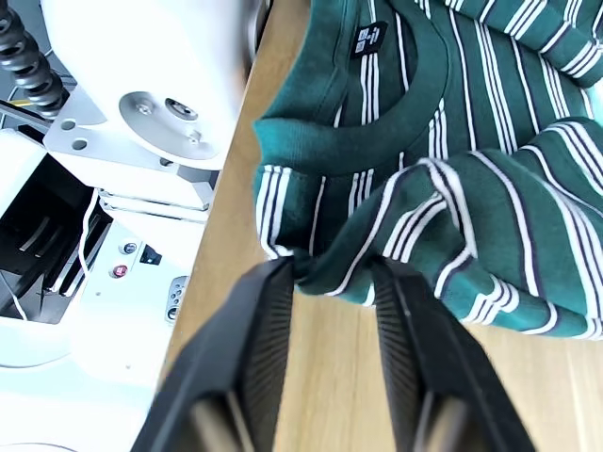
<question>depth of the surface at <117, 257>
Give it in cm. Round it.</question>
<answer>58 centimetres</answer>
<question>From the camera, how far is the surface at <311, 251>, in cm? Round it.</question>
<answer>11 centimetres</answer>
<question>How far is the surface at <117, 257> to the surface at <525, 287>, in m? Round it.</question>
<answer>0.67 metres</answer>
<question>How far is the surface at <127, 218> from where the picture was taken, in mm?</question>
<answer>280 millimetres</answer>
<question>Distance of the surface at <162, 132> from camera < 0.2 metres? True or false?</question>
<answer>true</answer>
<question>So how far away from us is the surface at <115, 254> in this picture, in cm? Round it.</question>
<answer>59 centimetres</answer>
